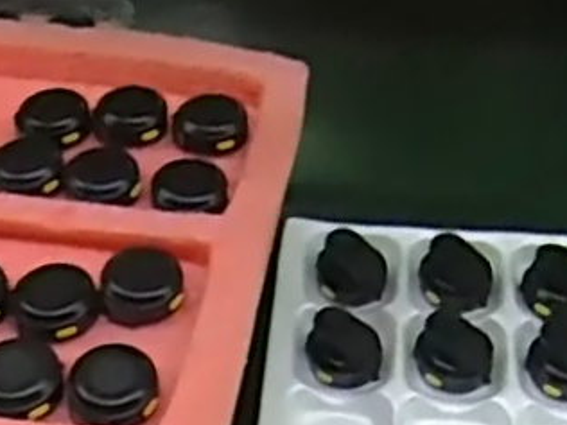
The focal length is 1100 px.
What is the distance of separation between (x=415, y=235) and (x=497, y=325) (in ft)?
0.188

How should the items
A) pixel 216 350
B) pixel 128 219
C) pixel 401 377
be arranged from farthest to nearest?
pixel 401 377 > pixel 128 219 > pixel 216 350

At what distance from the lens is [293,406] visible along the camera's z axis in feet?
1.437

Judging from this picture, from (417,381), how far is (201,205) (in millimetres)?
116

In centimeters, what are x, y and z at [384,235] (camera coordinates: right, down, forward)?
(4.5, 1.1, 49.7)

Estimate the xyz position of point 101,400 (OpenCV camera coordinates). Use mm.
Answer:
(-59, 61, 348)

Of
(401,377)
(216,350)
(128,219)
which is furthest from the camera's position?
(401,377)

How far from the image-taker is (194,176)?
0.423 metres

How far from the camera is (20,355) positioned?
0.361 m

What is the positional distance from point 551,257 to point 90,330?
209mm

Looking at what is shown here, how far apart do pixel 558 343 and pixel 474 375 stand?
35mm

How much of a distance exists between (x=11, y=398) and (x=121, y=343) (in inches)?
1.59

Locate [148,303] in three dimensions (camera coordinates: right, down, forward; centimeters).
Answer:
(-4.8, 3.2, 38.2)

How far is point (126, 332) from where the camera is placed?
14.78 inches

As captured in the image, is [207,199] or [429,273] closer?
[207,199]

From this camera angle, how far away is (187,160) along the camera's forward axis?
42.8 cm

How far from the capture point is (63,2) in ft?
1.771

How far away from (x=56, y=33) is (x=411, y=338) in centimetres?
20.2

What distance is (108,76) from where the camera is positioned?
0.464 m

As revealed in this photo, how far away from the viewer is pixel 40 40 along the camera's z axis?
47.6cm

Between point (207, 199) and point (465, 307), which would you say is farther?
point (465, 307)

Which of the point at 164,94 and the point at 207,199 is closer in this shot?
the point at 207,199

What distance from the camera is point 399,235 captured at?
0.495 metres
